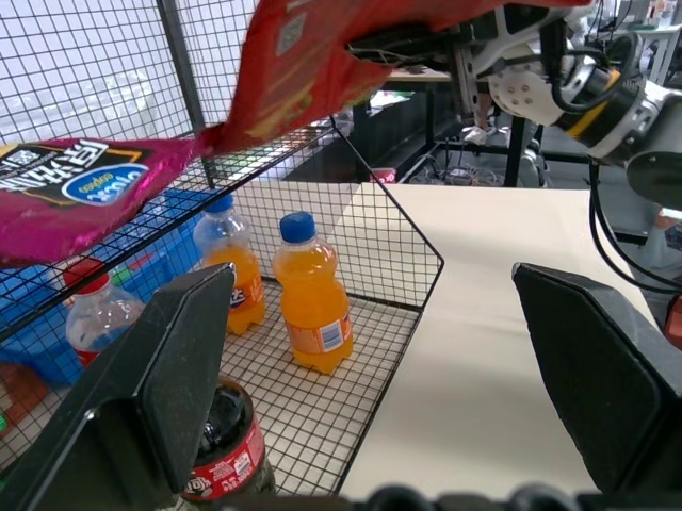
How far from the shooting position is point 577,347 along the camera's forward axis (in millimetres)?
78

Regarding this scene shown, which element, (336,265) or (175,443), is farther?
(336,265)

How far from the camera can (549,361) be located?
8.8 centimetres

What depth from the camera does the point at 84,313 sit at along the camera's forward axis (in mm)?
313

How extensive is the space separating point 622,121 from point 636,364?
329mm

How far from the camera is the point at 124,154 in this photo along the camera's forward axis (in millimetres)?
229

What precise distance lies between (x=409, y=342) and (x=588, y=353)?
1.135ft

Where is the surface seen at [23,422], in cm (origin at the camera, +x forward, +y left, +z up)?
(36.4, 27.7, -14.5)

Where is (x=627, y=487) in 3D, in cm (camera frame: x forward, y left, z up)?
(6.3, -4.3, -3.5)

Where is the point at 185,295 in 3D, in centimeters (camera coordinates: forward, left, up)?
(7.6, 2.8, -0.7)

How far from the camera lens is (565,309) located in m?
0.082

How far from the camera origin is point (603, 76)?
310mm

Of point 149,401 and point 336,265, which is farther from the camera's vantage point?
point 336,265

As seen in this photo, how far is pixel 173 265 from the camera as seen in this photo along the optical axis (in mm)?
504

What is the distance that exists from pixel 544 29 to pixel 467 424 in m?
0.288

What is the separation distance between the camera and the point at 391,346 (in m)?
0.411

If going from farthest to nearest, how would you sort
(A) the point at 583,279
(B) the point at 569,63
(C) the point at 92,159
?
(B) the point at 569,63, (C) the point at 92,159, (A) the point at 583,279

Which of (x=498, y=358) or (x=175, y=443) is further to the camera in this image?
(x=498, y=358)

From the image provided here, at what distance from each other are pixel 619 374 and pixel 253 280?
0.396 m

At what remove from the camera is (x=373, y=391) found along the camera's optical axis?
368 millimetres

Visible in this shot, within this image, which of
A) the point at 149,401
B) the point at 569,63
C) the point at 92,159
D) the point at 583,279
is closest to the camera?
the point at 149,401

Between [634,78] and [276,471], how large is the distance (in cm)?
39.5

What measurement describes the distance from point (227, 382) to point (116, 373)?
0.680ft
